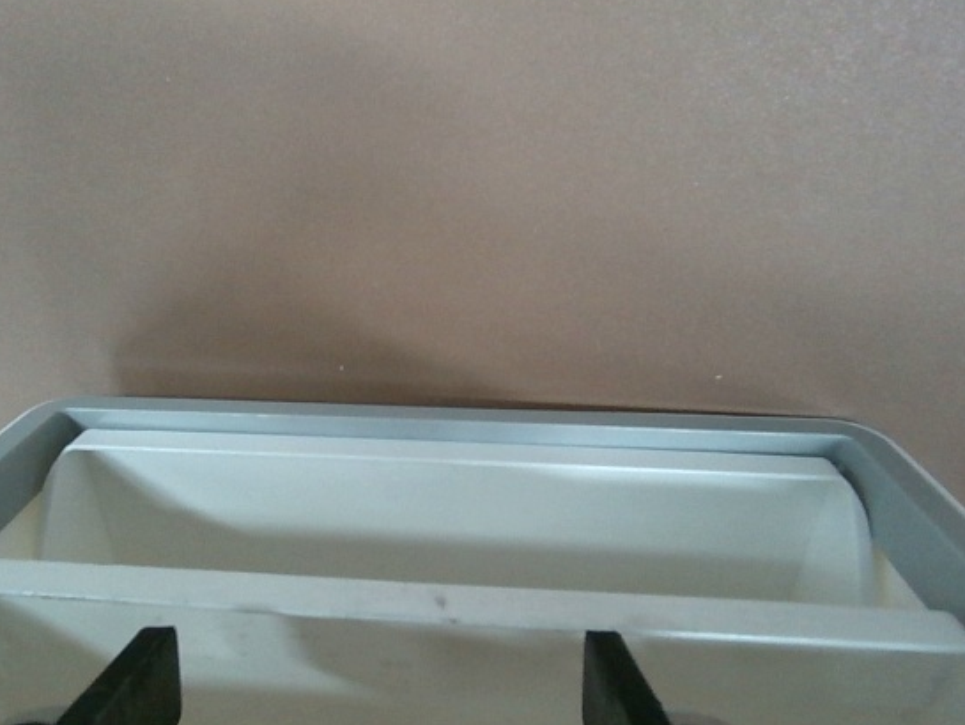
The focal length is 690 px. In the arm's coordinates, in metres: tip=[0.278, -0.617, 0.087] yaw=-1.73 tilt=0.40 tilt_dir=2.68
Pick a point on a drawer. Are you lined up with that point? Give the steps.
Drawer: pixel (440, 598)
Going straight down, the gripper lands at: (382, 669)
Error right in the picture ≈ 0.013 m
Error up in the picture ≈ 0.020 m
Picture right, in the arm's axes = (cos(yaw), sin(yaw)) = (cos(-1.73), sin(-1.73)) = (-0.159, -0.987)
Picture up, in the arm's axes = (-sin(yaw), cos(yaw)) = (0.987, -0.159)
Move = error right × picture right + error up × picture up = 0.013 × (-0.159, -0.987) + 0.020 × (0.987, -0.159) = (0.018, -0.016) m
New position = tip + move = (0.278, -0.617) + (0.018, -0.016) = (0.296, -0.633) m
Distance to move = √(0.018² + (-0.016)²) = 0.024 m
Lined up (within 0.02 m)? 0.024 ≥ 0.02, so no
